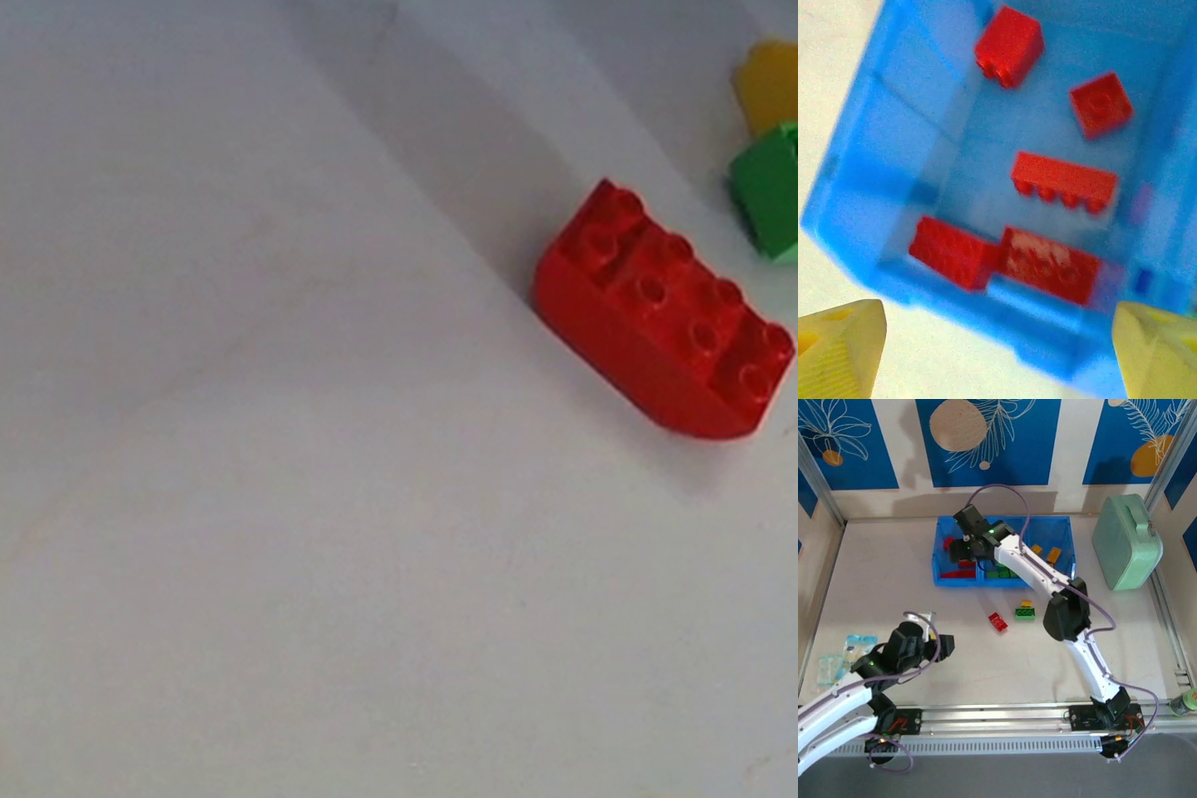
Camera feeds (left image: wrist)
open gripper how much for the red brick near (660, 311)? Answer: 4 centimetres
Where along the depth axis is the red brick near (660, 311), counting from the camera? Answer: 24 centimetres
